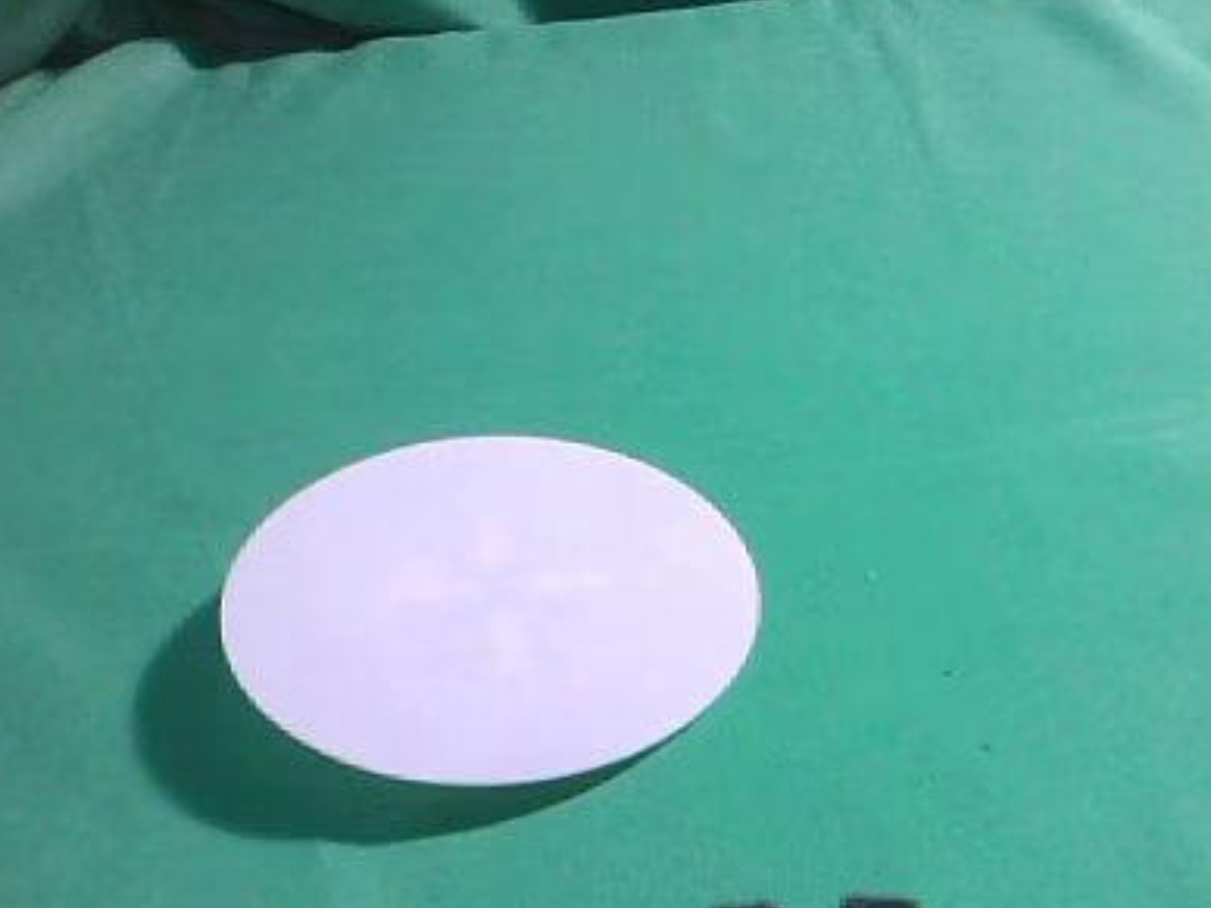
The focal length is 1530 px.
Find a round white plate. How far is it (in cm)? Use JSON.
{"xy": [466, 613], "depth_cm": 34.0}
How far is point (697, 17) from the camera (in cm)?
64.4
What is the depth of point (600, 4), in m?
0.675
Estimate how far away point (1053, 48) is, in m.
0.594
